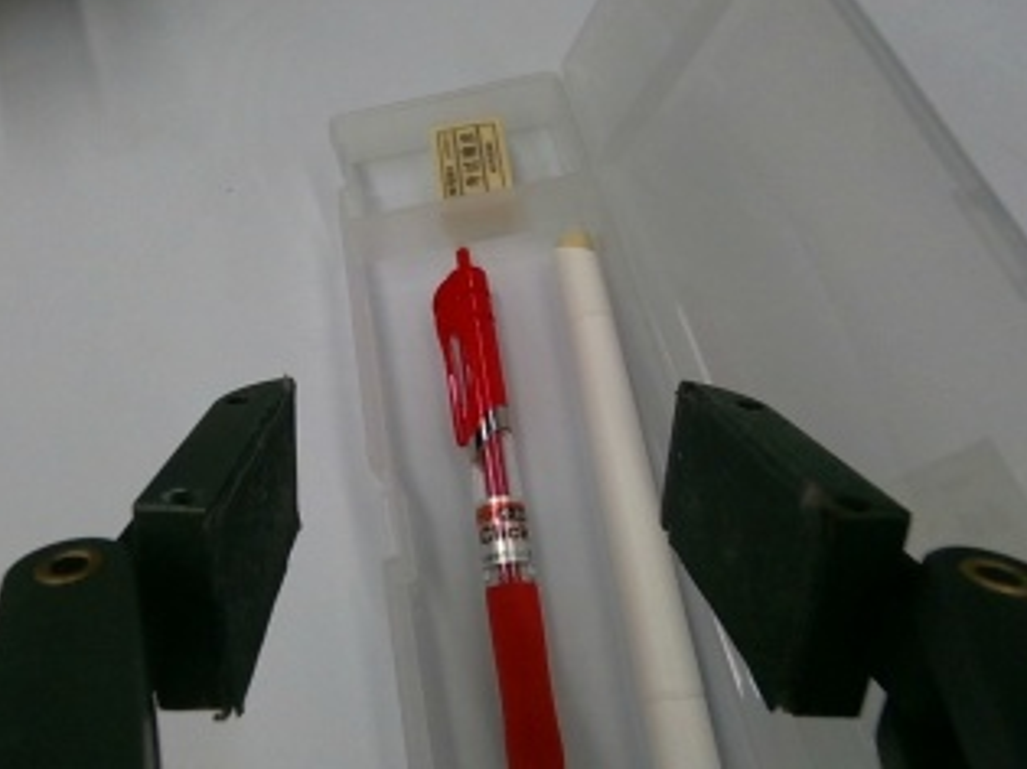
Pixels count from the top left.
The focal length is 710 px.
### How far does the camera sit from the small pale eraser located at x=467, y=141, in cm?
21.3 cm

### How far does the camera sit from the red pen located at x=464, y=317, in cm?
18.8 cm

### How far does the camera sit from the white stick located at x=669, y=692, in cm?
14.0 cm

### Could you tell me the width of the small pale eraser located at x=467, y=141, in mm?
20 mm

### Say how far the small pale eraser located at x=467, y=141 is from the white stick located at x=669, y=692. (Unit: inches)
6.1 in

